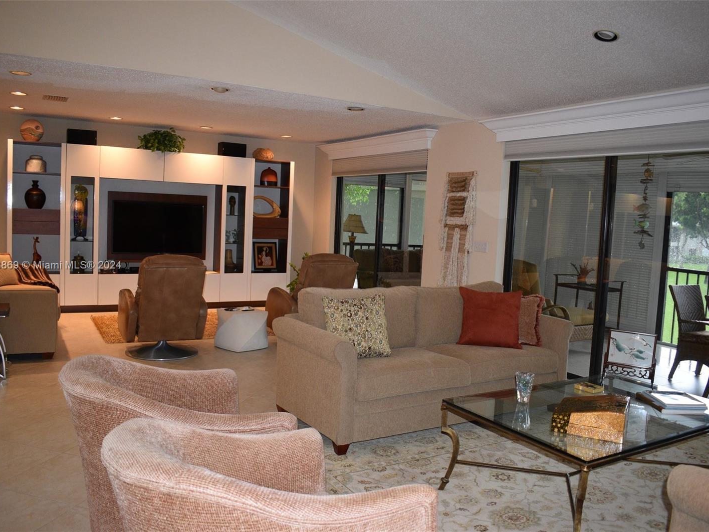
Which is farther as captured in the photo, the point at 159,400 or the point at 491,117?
the point at 491,117

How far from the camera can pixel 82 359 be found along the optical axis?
204 centimetres

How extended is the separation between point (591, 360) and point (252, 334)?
10.7 feet

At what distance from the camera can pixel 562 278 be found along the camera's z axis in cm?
553

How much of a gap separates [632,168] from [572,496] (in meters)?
3.05

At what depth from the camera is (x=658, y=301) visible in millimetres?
4753

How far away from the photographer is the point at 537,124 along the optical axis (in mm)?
5395

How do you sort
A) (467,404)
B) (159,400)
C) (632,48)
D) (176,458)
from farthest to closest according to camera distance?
(632,48) > (467,404) > (159,400) > (176,458)

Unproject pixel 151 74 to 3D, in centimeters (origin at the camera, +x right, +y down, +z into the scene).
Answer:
(-158, -150, 464)

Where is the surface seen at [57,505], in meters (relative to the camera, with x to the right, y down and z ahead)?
(-1.38, 1.12, 2.78)

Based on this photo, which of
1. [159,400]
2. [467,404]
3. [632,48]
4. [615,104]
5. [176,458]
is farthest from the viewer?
[615,104]

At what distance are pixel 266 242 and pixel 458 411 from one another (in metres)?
6.15

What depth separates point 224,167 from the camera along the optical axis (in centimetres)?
825

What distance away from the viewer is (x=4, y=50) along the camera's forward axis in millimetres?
4138

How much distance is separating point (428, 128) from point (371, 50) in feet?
5.88

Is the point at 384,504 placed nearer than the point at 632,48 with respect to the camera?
Yes

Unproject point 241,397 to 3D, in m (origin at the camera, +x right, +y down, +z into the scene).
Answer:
(-0.87, 1.00, 4.53)

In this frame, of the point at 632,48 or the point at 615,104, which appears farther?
the point at 615,104

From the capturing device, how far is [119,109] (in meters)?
6.65

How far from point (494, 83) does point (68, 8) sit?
3290mm

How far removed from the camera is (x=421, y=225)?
7261 mm

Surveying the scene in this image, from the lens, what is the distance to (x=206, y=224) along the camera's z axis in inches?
339

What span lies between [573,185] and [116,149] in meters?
5.58
